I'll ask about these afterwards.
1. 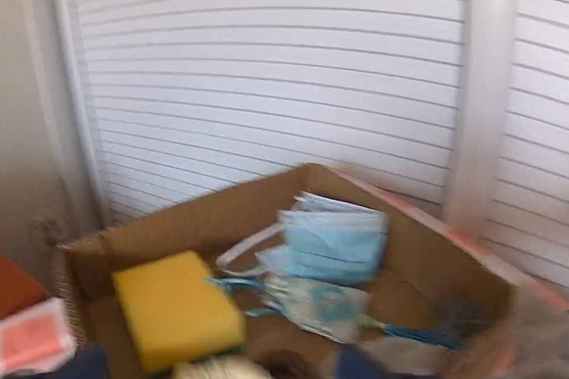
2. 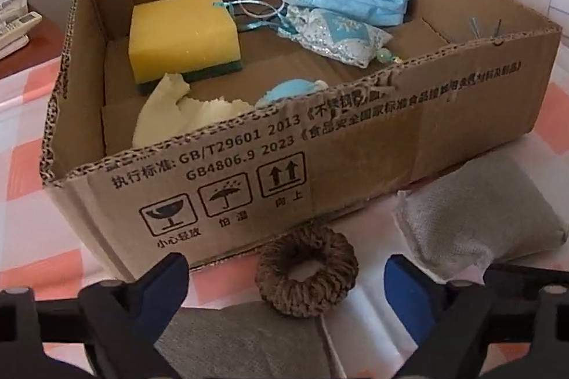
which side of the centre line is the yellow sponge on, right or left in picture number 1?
left
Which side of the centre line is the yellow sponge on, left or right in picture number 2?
left
